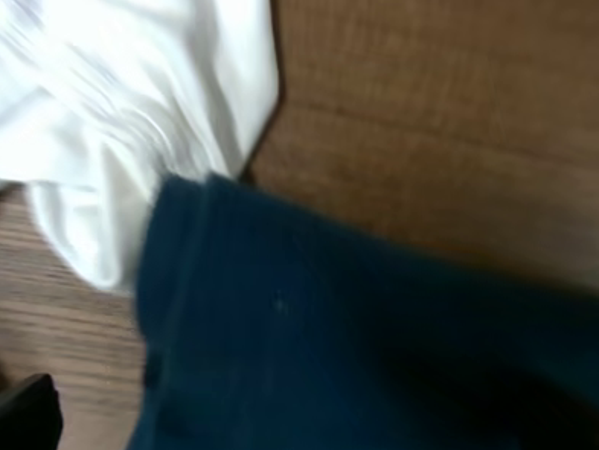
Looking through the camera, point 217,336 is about 13.5 centimeters away.
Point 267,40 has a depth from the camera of 13.8 centimeters.
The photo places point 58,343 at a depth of 14.2 centimeters.
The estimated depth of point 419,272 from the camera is 14.7 centimeters.
